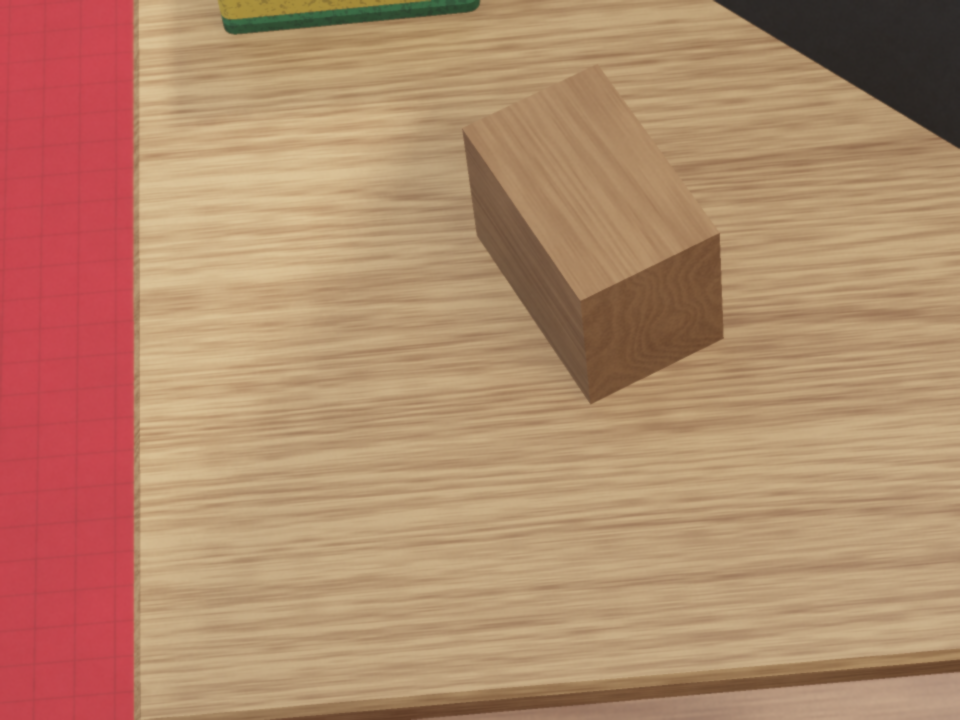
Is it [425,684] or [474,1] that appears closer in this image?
[425,684]

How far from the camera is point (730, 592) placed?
0.886m

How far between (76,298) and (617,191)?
3.130 feet

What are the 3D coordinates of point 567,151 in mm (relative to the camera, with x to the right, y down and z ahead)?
(22, -53, 906)

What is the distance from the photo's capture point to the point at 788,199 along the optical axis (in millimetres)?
951

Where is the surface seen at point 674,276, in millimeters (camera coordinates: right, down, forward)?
(49, -21, 893)

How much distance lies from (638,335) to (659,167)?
1.71 inches

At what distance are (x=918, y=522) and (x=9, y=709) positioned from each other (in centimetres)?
87.4

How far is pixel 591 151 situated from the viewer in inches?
35.66

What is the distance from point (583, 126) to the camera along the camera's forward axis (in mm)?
910

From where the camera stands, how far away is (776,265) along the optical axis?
0.940m

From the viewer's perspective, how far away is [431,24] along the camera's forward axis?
0.994 metres

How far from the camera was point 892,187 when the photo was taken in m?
0.951

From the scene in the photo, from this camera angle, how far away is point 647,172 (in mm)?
901

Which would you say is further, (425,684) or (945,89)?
(945,89)

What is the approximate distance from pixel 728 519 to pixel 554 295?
0.072 m
